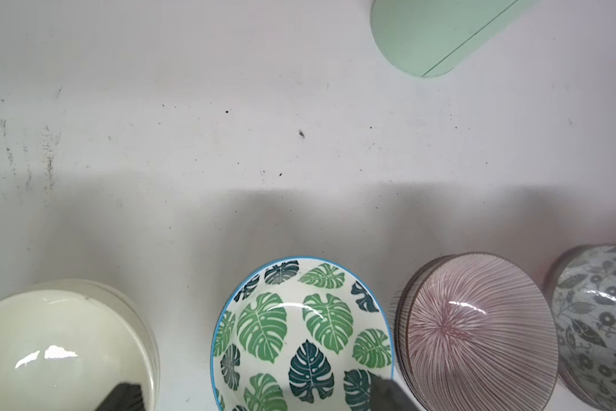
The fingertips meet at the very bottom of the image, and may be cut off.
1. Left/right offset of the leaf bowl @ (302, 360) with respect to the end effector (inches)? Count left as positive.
-1.3
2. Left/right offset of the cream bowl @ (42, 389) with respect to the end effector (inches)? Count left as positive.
+5.4
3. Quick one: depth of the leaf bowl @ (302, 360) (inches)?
11.5
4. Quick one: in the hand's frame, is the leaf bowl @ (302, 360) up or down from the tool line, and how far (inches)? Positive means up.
-6.2
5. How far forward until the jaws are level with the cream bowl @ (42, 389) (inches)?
4.0
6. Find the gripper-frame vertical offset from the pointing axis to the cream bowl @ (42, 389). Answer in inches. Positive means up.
-5.3
